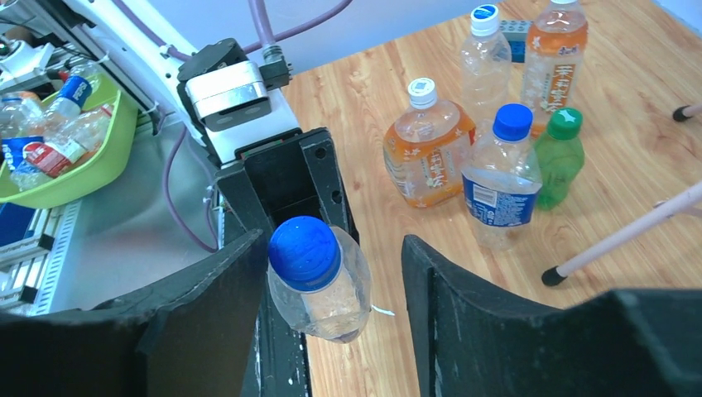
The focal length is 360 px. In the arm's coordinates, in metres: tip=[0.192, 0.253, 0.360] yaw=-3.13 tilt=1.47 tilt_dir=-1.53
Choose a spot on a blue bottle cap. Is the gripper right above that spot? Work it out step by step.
Blue bottle cap: at (303, 251)
Spot straight below the gripper: (335, 243)
Error right in the picture: about -0.013 m
Error up in the picture: about -0.005 m
Picture right, in the arm's axes = (cos(yaw), sin(yaw)) = (cos(-3.13), sin(-3.13)) = (-1.000, -0.012)
Picture up, in the arm's axes = (-sin(yaw), cos(yaw)) = (0.012, -1.000)
Move = error right * picture right + error up * picture up = -0.013 * (-1.000, -0.012) + (-0.005) * (0.012, -1.000) = (0.013, 0.005) m
Goal = tip + move = (0.192, 0.253) + (0.013, 0.005) = (0.205, 0.258) m
Distance to move = sqrt(0.013^2 + 0.005^2) = 0.014 m
Lined up (within 0.02 m)? 0.014 < 0.02, so yes
